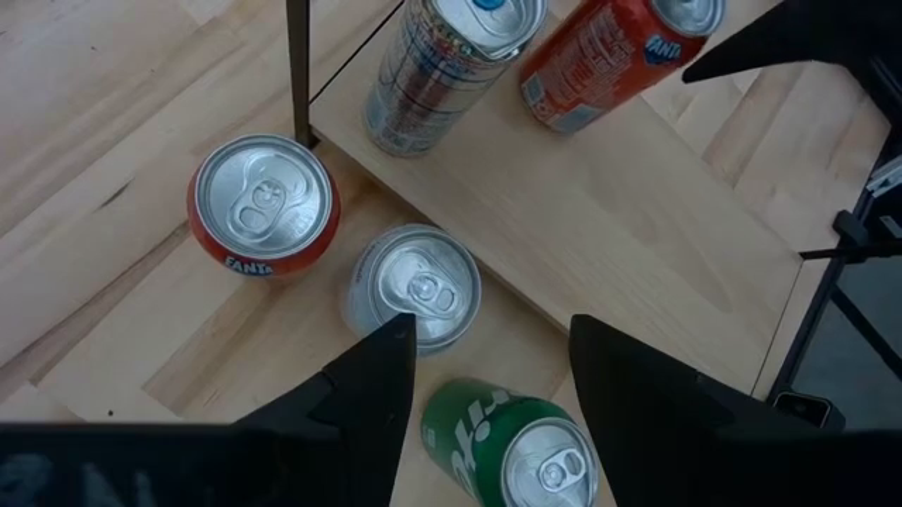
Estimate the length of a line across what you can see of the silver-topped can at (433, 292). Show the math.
Physical size: about 6.2 cm
Edge pixels: (354, 270), (478, 305)
Size in the image = sqrt((478 - 354)^2 + (305 - 270)^2) = 129 px
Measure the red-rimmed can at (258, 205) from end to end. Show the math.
Physical size: about 6.1 cm
Edge pixels: (188, 205), (338, 205)
Size in the image = 338 - 188 = 150 px
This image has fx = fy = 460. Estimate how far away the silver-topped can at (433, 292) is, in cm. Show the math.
Depth = focal length * physical size / size in the image = 460 * 6.2 / 129 = 22.1 cm
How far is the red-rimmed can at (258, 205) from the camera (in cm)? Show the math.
Depth = focal length * physical size / size in the image = 460 * 6.1 / 150 = 18.7 cm
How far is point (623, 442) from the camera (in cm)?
8.0
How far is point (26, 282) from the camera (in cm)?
25.9
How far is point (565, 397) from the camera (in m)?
0.364
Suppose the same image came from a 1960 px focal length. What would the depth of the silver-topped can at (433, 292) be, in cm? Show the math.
Depth = focal length * physical size / size in the image = 1960 * 6.2 / 129 = 94.2 cm
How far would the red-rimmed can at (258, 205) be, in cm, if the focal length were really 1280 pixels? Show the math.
Depth = focal length * physical size / size in the image = 1280 * 6.1 / 150 = 52.1 cm
